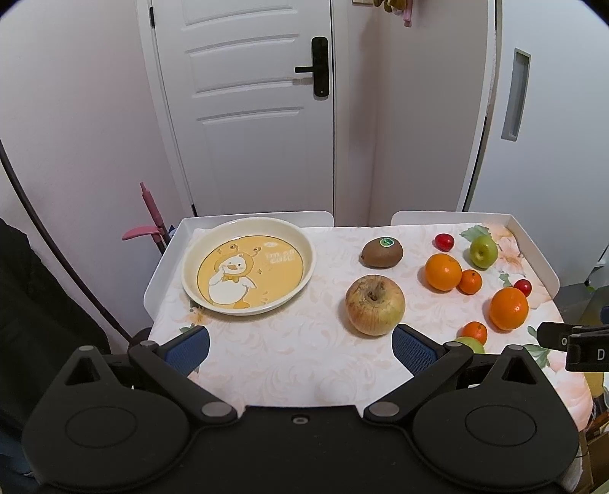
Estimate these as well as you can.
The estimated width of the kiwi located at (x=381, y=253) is 6.2 cm.
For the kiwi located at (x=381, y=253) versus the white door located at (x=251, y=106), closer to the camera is the kiwi.
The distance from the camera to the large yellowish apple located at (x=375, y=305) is 29.2 cm.
